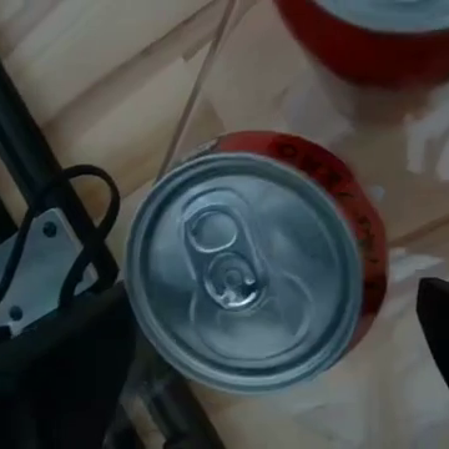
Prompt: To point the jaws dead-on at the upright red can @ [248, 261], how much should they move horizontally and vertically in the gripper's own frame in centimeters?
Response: 0.8 cm to the left / 1.9 cm up

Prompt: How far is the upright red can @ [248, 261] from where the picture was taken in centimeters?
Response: 8.7 cm

